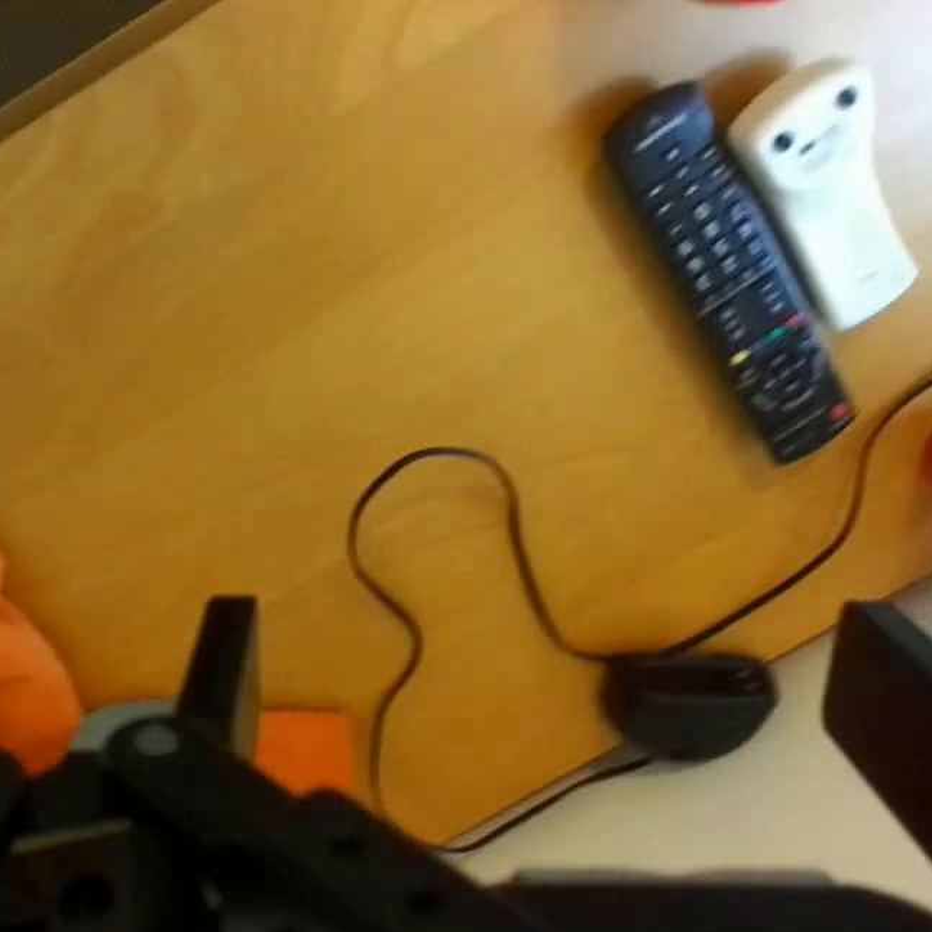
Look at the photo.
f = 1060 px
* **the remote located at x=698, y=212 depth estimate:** 20 inches
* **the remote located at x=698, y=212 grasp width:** 2 inches
